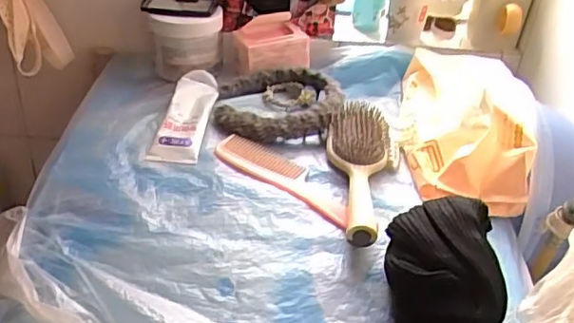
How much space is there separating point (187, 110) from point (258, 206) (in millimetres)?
184

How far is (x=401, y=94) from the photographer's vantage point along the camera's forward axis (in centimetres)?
80.7

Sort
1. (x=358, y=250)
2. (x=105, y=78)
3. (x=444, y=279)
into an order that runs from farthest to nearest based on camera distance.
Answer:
1. (x=105, y=78)
2. (x=358, y=250)
3. (x=444, y=279)

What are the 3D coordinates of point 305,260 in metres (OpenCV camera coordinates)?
(0.018, 0.097, 0.576)

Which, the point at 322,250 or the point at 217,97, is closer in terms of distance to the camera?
the point at 322,250

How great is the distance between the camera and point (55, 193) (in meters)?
0.62

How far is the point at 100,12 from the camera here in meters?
1.09

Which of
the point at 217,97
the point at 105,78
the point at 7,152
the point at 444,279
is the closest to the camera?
the point at 444,279

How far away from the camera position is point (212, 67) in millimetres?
813

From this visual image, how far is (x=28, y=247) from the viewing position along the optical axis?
56.8 cm

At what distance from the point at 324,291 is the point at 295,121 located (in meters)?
0.21

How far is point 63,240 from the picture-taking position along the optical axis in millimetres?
574

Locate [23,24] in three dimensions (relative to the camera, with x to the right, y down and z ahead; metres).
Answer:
(-0.343, -0.179, 0.770)

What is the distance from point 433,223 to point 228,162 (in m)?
0.24

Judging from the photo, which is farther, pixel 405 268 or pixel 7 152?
pixel 7 152

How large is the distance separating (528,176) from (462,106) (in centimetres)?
12.5

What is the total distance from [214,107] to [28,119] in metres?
0.39

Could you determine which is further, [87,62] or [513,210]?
[87,62]

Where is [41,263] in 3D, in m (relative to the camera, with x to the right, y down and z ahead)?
(-0.231, 0.096, 0.555)

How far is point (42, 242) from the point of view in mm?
574

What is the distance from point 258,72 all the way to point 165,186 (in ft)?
0.75

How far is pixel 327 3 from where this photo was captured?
0.83 meters

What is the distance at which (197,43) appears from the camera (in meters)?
0.79
